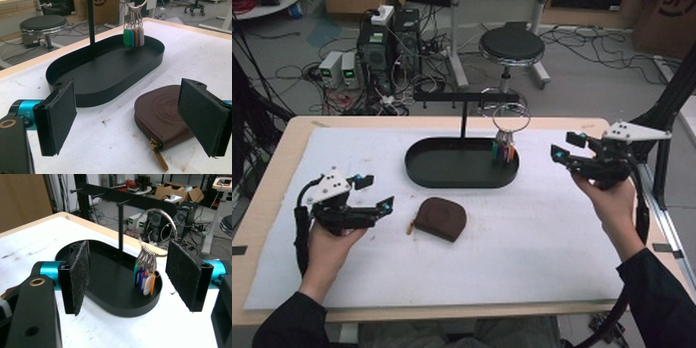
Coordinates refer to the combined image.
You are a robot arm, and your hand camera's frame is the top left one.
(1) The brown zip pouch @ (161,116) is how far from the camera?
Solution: 0.215 meters
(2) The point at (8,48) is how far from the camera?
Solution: 1.946 meters
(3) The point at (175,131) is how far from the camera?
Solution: 0.196 meters
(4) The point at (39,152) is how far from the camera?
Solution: 0.201 meters
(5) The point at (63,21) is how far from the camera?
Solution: 1.071 meters
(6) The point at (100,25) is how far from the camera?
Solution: 2.576 meters
